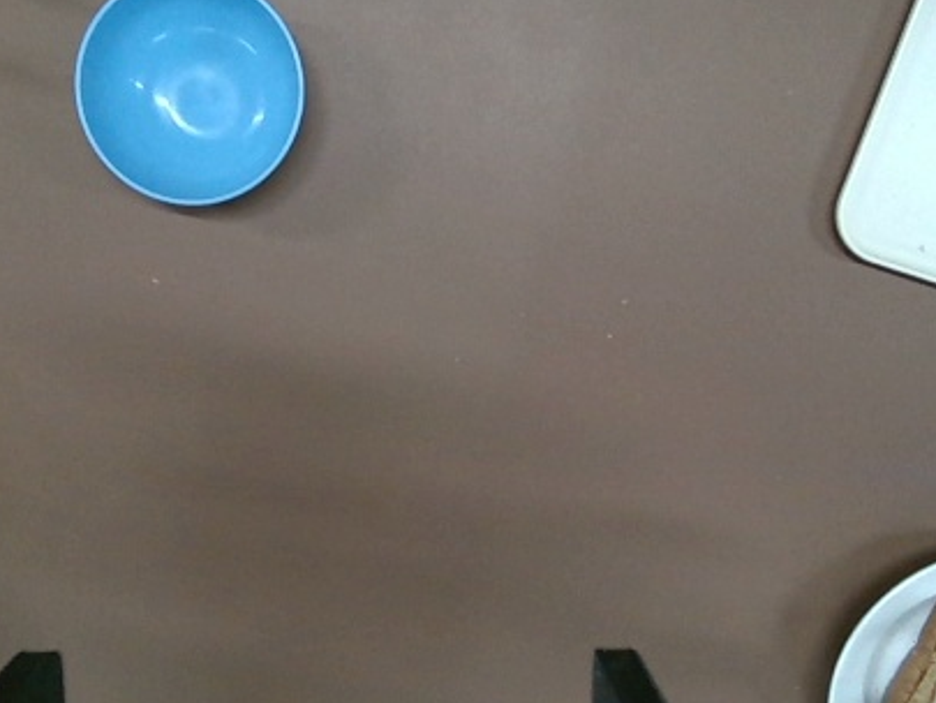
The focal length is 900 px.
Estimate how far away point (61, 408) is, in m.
0.60
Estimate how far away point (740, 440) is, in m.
0.60
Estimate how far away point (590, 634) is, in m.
0.62
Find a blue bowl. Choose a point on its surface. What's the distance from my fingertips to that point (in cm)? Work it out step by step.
Where the fingertips would meet: at (332, 667), depth ≈ 16.4 cm
Blue bowl: at (188, 86), depth ≈ 55.4 cm
Forward = object depth - fingertip depth = 55.4 - 16.4 = 39.0 cm
Right of the fingertips ≈ -11.4 cm
Down from the fingertips ≈ -21.2 cm
Total distance = √(forward² + right² + down²) = √(39.0² + (-11.4)² + (-21.2)²) = 45.8 cm
